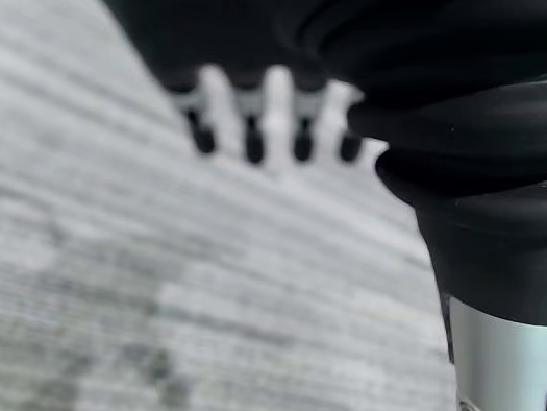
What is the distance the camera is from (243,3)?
0.082 m

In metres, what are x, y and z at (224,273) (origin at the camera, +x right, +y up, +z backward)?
(-0.046, -0.065, -0.307)

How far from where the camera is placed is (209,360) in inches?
10.61

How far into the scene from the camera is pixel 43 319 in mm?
230

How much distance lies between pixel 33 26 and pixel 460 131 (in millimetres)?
391

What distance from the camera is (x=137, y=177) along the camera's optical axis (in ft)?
1.001

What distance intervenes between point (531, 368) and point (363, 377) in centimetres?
29.1

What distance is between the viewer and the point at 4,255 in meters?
0.235

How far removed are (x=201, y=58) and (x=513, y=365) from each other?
0.126 meters

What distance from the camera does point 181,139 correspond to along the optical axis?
34.8cm

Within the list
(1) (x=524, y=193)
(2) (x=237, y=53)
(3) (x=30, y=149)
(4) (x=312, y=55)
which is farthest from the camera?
(3) (x=30, y=149)

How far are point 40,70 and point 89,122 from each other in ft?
0.196

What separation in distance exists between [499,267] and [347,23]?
64 mm

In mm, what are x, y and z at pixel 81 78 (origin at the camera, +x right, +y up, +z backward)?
(-177, 117, -320)

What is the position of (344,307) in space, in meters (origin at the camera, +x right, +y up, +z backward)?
(0.081, -0.116, -0.362)

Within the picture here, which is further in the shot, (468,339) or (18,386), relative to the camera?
(18,386)

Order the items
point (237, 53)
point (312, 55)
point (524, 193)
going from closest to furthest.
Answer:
point (524, 193), point (312, 55), point (237, 53)

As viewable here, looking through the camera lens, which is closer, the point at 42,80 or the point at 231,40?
the point at 231,40

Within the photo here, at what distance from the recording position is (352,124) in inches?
3.28

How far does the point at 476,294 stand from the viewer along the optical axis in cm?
8.0

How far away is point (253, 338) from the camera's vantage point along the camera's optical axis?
29.5 cm

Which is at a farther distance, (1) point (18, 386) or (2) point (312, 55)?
(1) point (18, 386)

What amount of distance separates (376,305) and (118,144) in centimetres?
33.0
